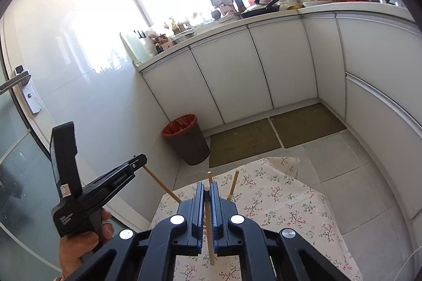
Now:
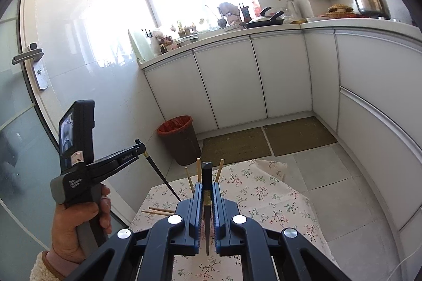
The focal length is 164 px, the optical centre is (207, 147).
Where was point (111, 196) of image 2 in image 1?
[123, 210]
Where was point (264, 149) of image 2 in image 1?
[273, 142]
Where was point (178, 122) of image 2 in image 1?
[183, 122]
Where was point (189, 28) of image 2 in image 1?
[183, 23]
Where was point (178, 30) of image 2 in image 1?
[171, 27]
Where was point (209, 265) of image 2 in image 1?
[229, 272]
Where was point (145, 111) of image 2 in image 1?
[148, 115]
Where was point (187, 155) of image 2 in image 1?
[195, 155]
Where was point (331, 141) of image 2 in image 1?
[340, 128]
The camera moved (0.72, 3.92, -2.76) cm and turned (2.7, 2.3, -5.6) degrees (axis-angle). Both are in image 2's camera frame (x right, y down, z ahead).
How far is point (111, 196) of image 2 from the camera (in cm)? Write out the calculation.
In image 1: (123, 210)
Lens distortion: too large to triangulate
Depth ≈ 51.0 cm
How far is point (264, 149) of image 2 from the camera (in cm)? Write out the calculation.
In image 1: (273, 142)
Lens distortion: too large to triangulate
Depth ≈ 106.7 cm
